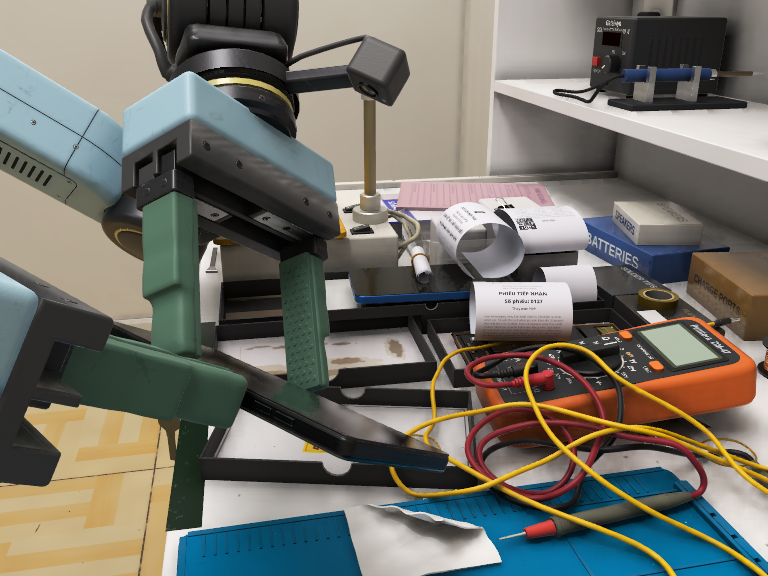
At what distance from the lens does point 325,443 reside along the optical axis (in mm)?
258

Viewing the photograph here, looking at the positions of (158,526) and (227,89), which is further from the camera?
(158,526)

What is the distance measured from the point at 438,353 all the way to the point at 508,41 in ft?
2.39

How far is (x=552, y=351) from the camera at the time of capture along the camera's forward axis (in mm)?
546

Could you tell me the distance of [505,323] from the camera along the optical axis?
606 mm

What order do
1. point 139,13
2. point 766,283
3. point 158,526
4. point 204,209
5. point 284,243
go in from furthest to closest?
point 139,13, point 158,526, point 766,283, point 284,243, point 204,209

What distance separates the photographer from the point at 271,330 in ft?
2.16

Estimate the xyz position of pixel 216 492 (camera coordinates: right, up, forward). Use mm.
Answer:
(-104, -127, 454)

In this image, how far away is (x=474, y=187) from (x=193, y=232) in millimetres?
782

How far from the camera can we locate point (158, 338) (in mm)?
304

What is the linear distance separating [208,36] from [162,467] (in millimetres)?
1546

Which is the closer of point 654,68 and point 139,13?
point 654,68

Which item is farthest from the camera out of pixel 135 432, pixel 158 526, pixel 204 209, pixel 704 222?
pixel 135 432

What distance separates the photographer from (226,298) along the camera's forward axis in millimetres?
748

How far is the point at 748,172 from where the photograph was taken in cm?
60.6

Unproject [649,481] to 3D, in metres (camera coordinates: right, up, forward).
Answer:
(0.167, -0.122, 0.460)

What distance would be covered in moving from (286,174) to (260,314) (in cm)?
34.2

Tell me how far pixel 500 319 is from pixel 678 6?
28.41 inches

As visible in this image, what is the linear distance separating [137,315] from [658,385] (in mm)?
2080

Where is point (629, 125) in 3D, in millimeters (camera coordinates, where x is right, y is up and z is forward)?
(265, 175, 787)

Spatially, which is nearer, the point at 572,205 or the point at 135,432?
the point at 572,205

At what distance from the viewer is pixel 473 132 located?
2185 mm

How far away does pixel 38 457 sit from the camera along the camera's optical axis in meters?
0.18
